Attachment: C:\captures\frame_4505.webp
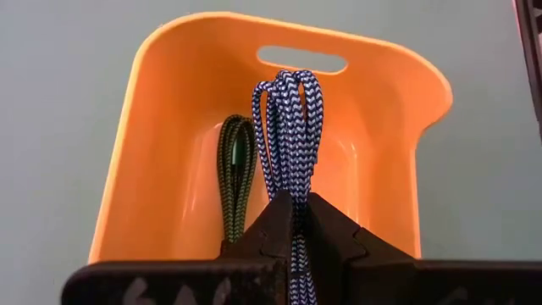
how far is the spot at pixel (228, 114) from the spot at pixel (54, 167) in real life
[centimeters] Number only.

11.8

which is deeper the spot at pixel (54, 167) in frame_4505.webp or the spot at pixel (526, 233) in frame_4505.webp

spot at pixel (526, 233) in frame_4505.webp

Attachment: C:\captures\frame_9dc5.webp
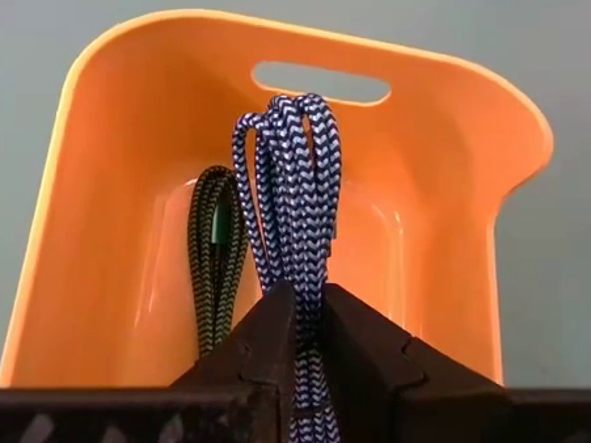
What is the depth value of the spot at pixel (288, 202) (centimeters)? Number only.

9.9

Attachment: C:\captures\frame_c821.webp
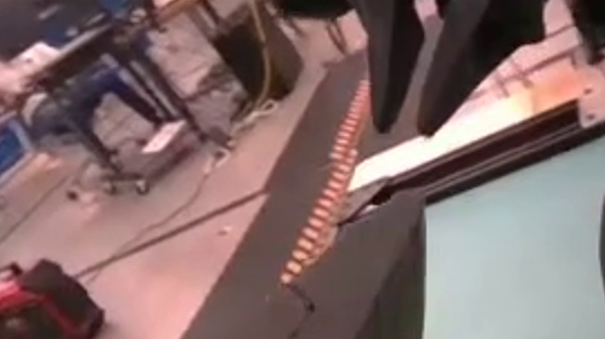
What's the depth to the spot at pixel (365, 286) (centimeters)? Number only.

7.4

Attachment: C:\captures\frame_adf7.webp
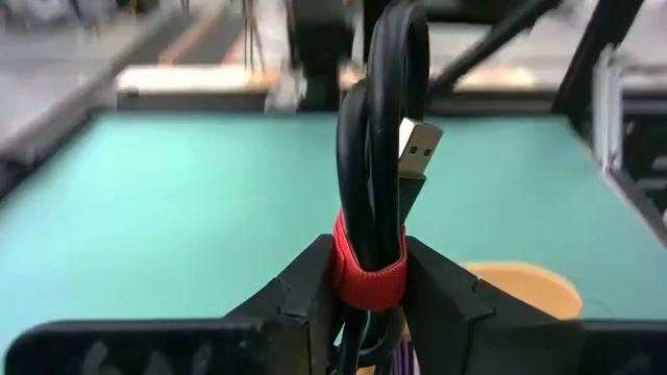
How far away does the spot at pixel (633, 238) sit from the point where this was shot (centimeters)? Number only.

37.1

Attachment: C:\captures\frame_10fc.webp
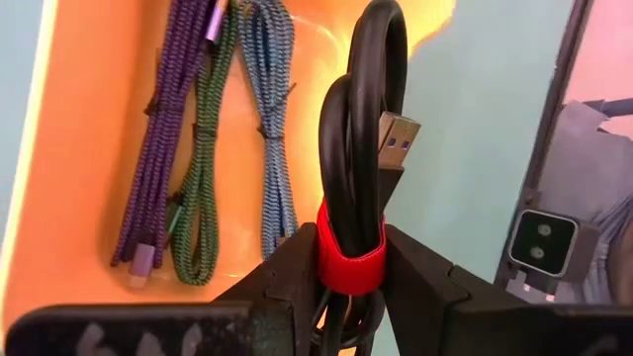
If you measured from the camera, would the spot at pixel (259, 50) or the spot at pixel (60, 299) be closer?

spot at pixel (60, 299)

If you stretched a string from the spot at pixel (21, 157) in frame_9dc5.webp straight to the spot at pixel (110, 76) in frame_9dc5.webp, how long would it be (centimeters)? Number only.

8.9

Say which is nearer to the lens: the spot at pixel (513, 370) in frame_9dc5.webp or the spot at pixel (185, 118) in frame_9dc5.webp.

spot at pixel (185, 118) in frame_9dc5.webp

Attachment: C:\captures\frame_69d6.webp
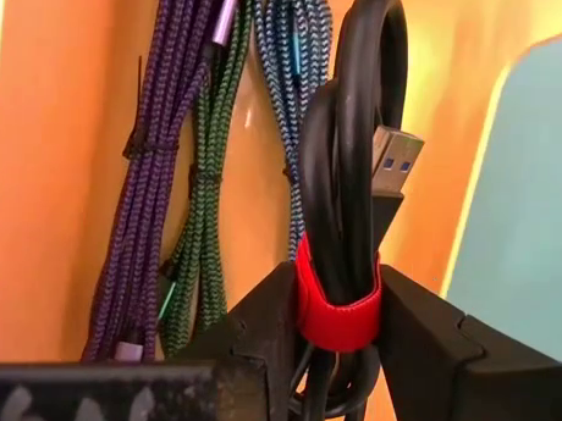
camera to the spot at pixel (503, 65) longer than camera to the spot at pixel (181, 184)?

no

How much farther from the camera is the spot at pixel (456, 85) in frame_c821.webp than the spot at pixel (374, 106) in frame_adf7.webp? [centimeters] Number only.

20.5

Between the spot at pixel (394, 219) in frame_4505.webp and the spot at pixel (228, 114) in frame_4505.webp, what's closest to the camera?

spot at pixel (394, 219) in frame_4505.webp

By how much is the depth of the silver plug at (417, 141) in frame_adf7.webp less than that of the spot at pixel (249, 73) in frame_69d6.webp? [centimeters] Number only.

6.9

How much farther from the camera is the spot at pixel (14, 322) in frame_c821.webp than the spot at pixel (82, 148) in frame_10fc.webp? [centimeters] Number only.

317.7

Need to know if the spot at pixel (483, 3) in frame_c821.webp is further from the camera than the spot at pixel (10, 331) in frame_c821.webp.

no

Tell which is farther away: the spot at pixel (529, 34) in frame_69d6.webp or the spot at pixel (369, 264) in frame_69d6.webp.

spot at pixel (529, 34) in frame_69d6.webp

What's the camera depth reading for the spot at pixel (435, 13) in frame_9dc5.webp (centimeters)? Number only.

28.7

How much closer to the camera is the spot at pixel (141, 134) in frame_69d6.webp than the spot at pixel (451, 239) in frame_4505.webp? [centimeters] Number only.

7.7

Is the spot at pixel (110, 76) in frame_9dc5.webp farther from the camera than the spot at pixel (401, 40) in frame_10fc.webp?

yes

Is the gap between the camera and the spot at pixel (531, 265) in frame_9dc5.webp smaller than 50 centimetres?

yes

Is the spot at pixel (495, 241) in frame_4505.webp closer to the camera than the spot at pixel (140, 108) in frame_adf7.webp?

yes

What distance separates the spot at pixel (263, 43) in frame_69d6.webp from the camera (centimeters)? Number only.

15.4

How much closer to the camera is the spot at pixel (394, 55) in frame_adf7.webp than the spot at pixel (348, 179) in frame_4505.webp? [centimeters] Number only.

12.7

